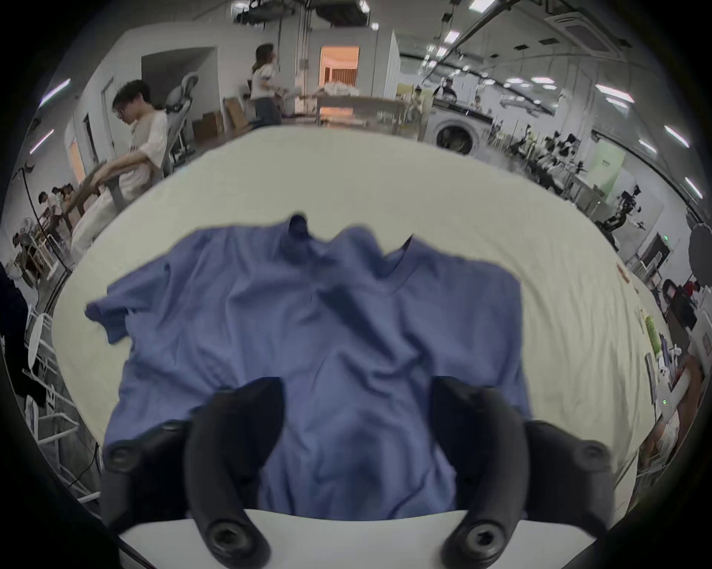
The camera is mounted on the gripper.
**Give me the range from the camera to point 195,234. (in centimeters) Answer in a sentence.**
Its depth is about 26.3 cm.

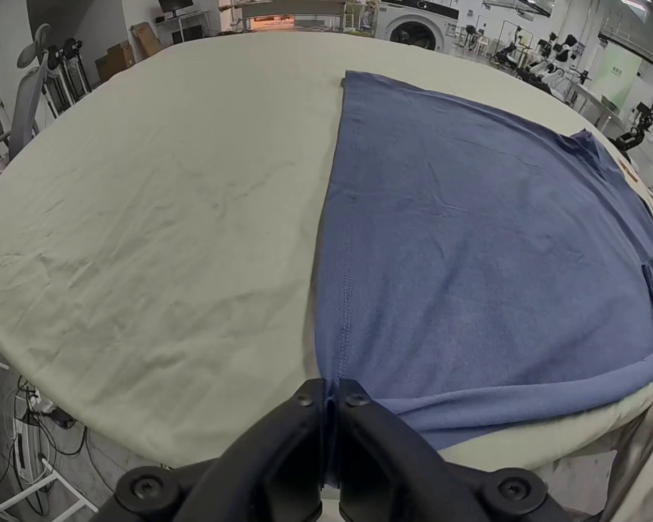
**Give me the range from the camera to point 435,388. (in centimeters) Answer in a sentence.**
Its depth is about 13.8 cm.

